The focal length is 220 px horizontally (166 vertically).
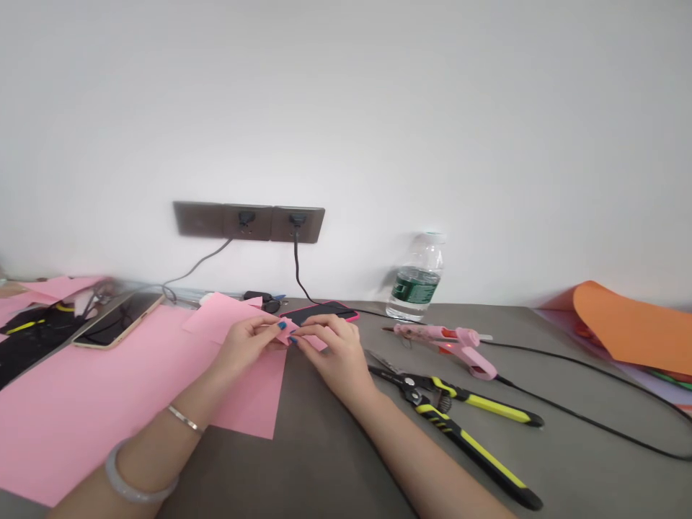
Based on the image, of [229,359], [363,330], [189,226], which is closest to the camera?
[229,359]

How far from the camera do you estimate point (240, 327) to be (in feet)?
0.941

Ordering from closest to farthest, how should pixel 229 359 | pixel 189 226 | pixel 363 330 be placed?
pixel 229 359 < pixel 189 226 < pixel 363 330

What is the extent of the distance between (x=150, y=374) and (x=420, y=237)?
50.4 centimetres

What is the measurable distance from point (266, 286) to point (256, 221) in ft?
0.677

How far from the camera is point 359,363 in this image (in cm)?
29.8

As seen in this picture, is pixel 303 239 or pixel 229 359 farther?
pixel 303 239

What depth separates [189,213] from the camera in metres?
0.315

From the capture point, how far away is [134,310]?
0.381 metres

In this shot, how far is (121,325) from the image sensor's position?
33.6 centimetres

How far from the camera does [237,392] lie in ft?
0.796

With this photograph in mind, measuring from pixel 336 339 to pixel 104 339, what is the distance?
15.37 inches

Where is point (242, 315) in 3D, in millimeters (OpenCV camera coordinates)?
(-179, 136, 374)

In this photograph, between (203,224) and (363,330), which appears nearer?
(203,224)

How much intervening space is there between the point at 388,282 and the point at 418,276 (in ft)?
0.256

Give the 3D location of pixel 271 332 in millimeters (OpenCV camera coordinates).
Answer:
(-97, 134, 295)

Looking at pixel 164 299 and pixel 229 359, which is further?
pixel 164 299

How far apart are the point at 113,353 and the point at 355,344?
0.351m

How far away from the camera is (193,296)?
40.1 cm

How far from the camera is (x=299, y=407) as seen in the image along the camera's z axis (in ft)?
0.925

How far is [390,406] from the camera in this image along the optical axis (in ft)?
0.945

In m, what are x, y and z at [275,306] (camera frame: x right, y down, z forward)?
(-0.138, 0.128, 0.443)

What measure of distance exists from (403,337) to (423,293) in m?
0.106
